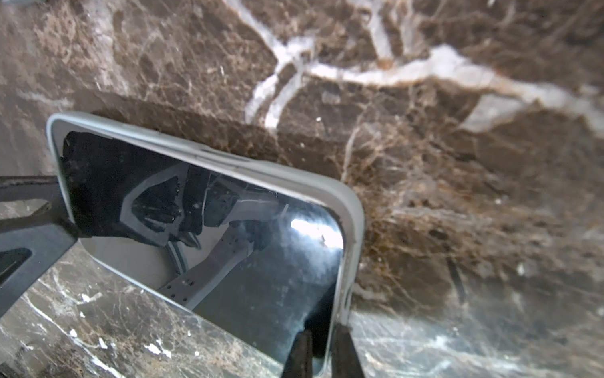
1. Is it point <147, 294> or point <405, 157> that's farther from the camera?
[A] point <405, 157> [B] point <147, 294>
[B] point <147, 294>
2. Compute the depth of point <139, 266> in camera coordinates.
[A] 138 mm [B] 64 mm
[A] 138 mm
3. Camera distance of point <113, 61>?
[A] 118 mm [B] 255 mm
[A] 118 mm
